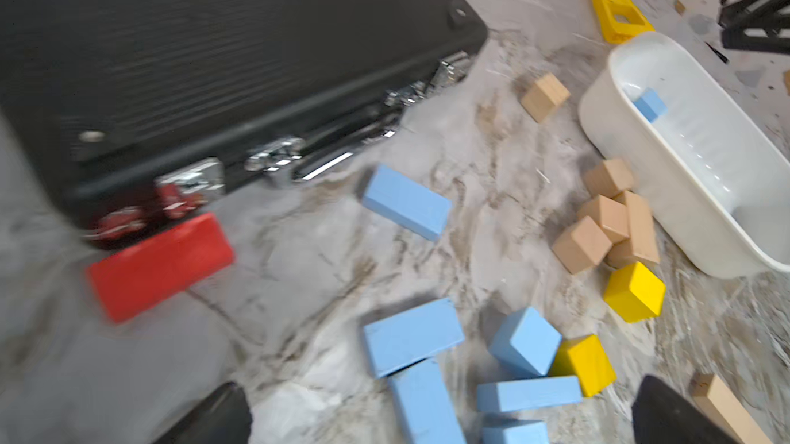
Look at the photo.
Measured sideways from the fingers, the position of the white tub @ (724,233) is 9.7 inches right.
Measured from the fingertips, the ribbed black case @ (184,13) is 9.3 inches away.
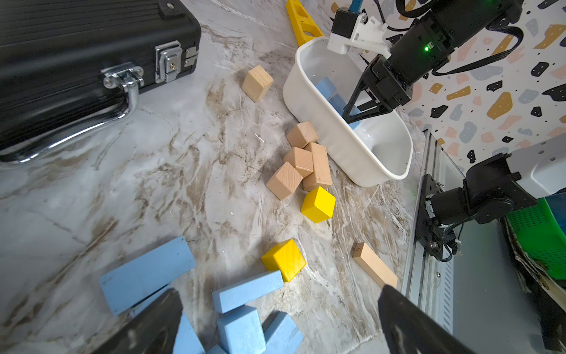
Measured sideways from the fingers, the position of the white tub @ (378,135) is 8.0 inches right.
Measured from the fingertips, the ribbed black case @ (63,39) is 8.4 inches away.
